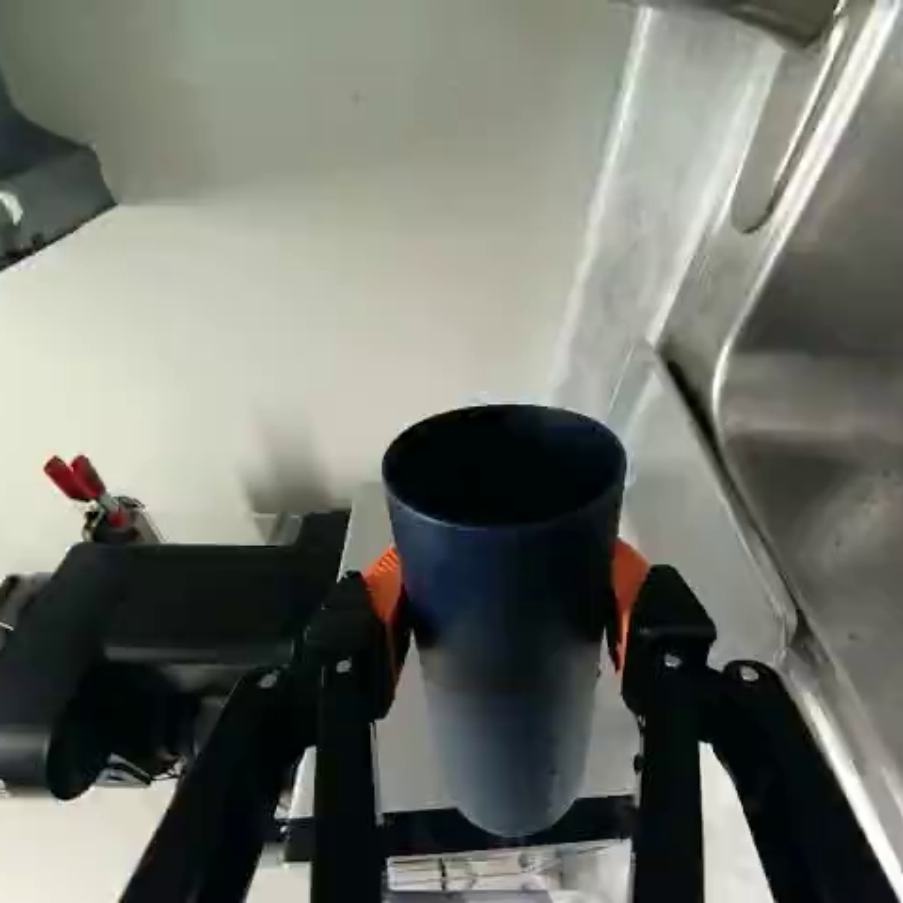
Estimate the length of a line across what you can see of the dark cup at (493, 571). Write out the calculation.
Physical size ~ 15.5 cm
Opposite edges: (470, 819), (510, 405)
Size in pixels = sqrt((510 - 470)**2 + (819 - 405)**2) = 416 px
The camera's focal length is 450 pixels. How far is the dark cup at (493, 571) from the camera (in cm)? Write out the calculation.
Distance from the camera = focal length * physical size / size in pixels = 450 * 15.5 / 416 = 16.8 cm
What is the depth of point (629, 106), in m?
0.352
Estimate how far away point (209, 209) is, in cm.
40.3
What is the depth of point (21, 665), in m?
0.399
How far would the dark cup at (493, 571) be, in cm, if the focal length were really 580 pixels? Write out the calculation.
Distance from the camera = focal length * physical size / size in pixels = 580 * 15.5 / 416 = 21.6 cm
